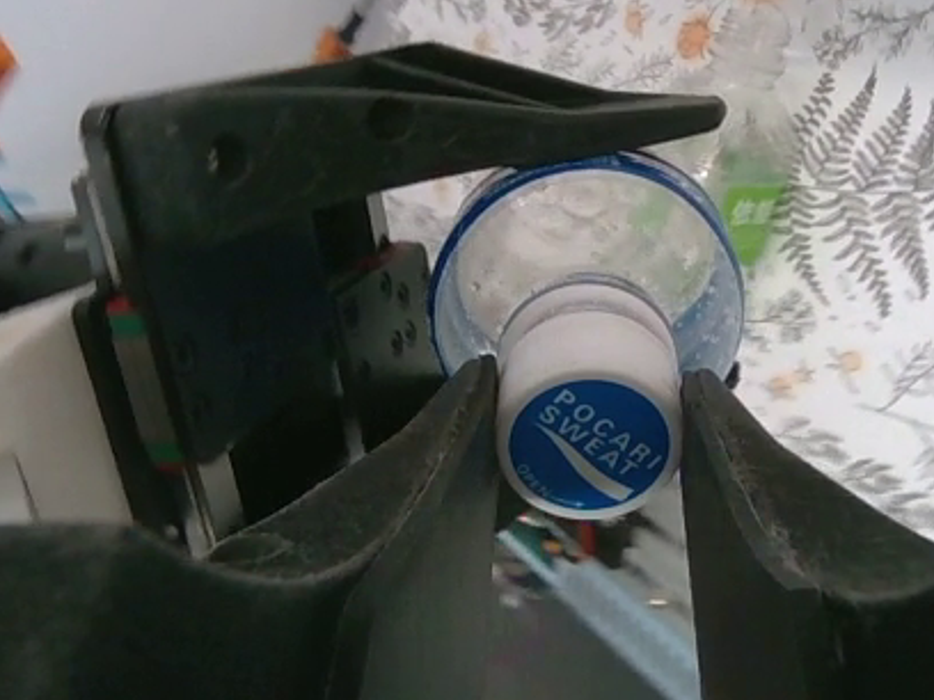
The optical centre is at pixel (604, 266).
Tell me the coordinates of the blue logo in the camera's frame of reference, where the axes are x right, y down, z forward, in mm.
[-2, 26, 130]
